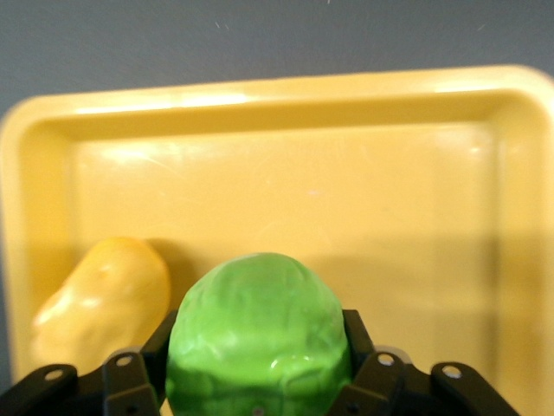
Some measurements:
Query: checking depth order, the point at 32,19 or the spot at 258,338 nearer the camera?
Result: the spot at 258,338
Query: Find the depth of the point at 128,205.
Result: 23.4 cm
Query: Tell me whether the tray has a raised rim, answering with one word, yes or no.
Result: Yes
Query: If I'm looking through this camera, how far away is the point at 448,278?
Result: 21.6 cm
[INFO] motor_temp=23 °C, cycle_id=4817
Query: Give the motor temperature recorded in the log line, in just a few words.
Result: 23 °C
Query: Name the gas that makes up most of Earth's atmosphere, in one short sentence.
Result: Nitrogen makes up most of Earth's atmosphere.
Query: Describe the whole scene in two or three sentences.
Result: A shiny yellow tray sits on a dark grey surface. A rounded green item that looks like a cabbage is between the black gripper fingers at the bottom of the view, and a smooth, lumpy yellow item lies in the tray to its left.
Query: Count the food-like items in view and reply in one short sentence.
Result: There are two food-like items in view.
